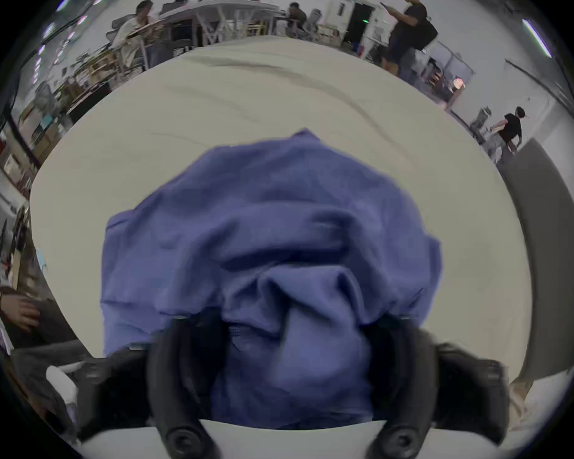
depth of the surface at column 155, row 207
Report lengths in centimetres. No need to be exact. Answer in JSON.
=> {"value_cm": 15}
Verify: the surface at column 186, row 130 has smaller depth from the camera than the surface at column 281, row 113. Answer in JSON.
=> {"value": true}
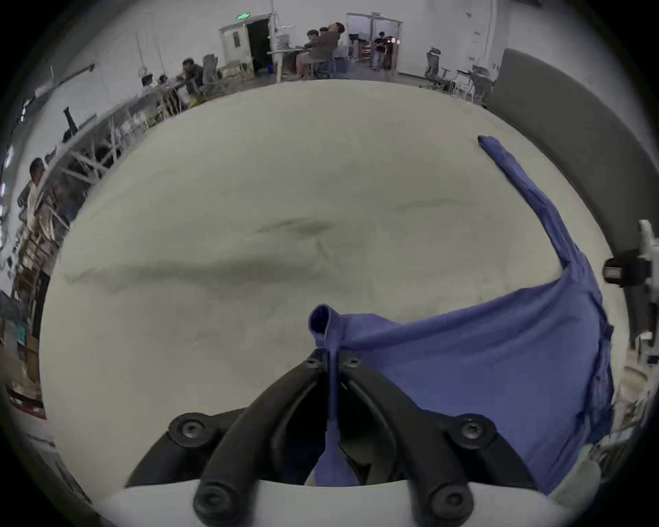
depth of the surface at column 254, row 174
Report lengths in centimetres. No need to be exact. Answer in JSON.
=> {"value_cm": 22}
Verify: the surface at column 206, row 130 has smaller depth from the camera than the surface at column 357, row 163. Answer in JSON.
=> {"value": false}
